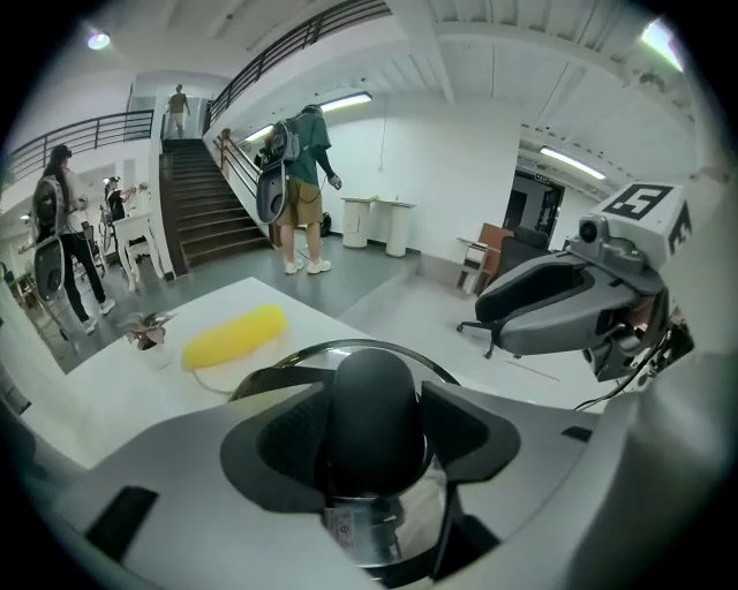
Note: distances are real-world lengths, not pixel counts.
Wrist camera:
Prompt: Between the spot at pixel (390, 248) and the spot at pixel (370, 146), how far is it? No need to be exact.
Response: 6 ft

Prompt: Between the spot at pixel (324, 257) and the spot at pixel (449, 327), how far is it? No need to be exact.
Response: 5 ft

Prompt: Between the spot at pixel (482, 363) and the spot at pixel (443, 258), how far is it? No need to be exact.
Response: 6 ft

